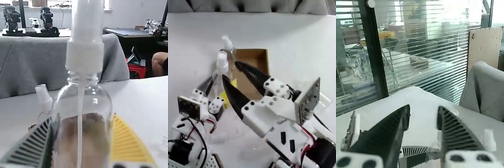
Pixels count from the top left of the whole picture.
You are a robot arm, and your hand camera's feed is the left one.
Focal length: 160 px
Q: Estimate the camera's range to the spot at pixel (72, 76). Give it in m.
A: Estimated at 0.094 m.
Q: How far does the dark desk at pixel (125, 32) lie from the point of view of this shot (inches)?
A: 73.5 in.
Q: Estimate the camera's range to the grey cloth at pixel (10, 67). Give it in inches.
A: The camera is 16.5 in from the grey cloth at pixel (10, 67).
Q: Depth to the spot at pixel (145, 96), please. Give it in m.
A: 0.520 m, roughly.
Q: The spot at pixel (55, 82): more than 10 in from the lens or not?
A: yes
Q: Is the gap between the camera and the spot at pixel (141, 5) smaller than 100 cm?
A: no
